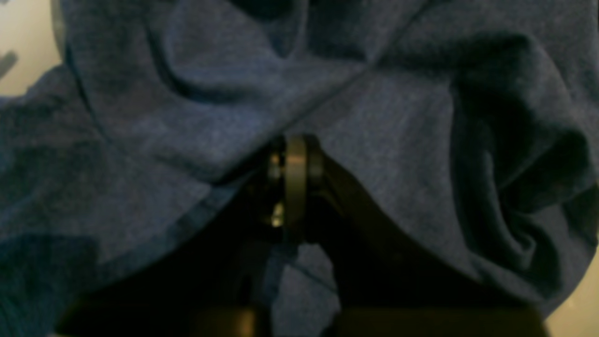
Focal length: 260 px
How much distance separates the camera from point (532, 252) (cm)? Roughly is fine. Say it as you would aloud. fourteen centimetres
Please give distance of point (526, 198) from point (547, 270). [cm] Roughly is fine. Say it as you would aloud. four centimetres
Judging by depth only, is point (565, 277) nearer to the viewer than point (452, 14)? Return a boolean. false
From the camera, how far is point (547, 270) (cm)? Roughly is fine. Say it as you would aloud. fourteen centimetres
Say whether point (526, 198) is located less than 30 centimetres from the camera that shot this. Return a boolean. true
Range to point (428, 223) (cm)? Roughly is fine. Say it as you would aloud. thirteen centimetres
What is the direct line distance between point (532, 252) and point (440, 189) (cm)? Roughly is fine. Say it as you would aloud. seven centimetres
